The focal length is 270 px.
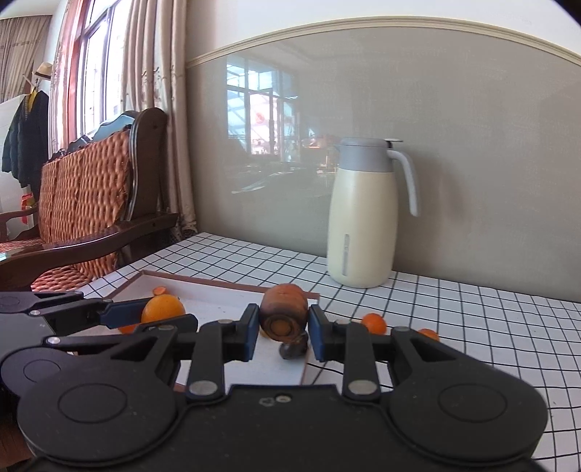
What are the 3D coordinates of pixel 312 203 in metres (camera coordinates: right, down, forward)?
(0.071, -0.107, 0.655)

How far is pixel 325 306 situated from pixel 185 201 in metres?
0.59

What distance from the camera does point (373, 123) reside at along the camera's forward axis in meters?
0.52

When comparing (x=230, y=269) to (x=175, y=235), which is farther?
(x=175, y=235)

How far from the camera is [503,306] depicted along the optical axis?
39.1 centimetres

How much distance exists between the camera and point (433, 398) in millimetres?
48

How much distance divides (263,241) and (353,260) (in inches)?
13.38

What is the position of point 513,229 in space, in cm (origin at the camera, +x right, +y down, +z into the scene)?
(49.0, -3.8, 42.2)

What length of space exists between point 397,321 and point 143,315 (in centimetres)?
37.0

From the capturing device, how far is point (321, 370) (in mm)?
317

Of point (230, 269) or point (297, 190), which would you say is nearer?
point (230, 269)

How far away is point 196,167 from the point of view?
81.6 cm

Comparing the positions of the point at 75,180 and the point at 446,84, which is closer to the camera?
the point at 446,84

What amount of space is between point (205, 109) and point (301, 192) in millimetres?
404

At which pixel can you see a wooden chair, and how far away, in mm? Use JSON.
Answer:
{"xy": [86, 203], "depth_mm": 847}

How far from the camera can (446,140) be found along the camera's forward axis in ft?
1.48

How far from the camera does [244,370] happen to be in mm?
316

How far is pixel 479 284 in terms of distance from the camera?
1.624 ft
